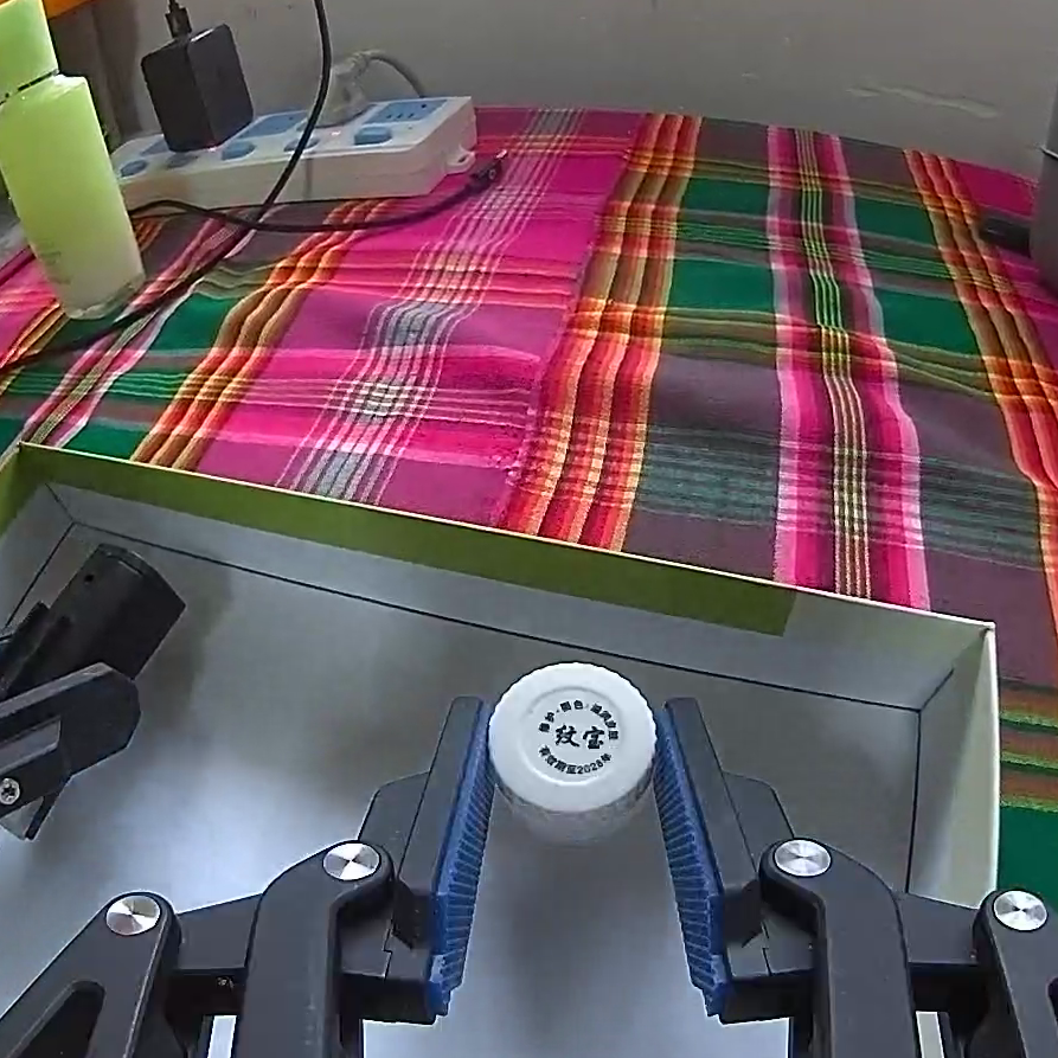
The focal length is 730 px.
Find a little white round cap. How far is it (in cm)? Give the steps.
Location: (574, 736)
Endpoints: (572, 662), (572, 839)
Size in the image = 839 - 662 = 177 px
True size ≈ 2.9 cm
Distance = focal length × true size / size in the image = 730 × 2.9 / 177 = 12.0 cm
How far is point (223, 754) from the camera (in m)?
0.14
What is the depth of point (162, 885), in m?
0.12
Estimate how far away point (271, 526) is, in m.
0.15
